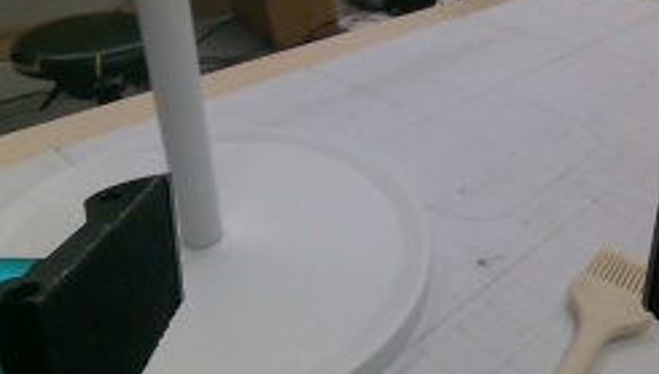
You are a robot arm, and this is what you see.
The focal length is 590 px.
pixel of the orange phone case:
Not in the image
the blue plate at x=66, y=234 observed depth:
Not in this picture
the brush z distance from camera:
21.6 centimeters
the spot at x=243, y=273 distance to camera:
25.3 centimeters
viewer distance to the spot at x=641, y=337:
22.7 centimeters
